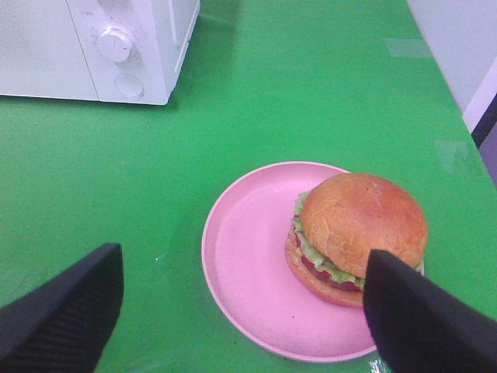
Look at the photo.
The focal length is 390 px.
What depth would a depth sensor at the camera report for the pink plate near (248, 263)? Report lengths in cm. Answer in a sentence.

The pink plate near (248, 263) is at a depth of 38.9 cm.

The burger near (361, 225): nearer than 29 cm to the end effector's fingertips? Return a boolean.

True

